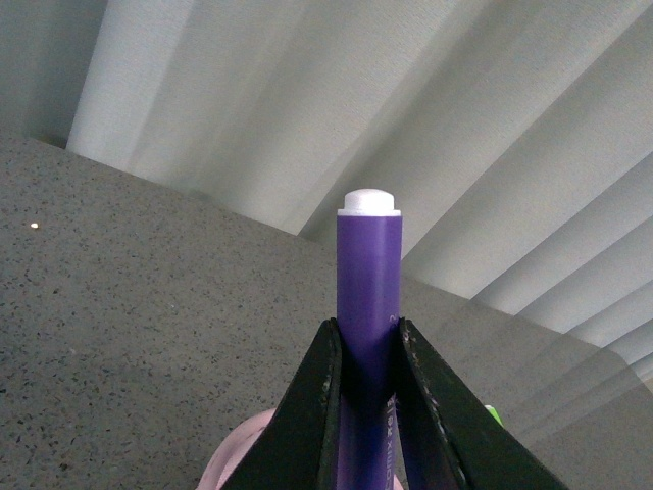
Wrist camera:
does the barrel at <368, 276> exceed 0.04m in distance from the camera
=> yes
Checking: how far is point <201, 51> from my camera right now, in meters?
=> about 0.314m
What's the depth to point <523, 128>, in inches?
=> about 16.9in
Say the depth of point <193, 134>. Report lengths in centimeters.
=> about 37.2cm
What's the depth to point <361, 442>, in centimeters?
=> about 9.2cm
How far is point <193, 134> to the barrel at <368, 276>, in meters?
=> about 0.331m
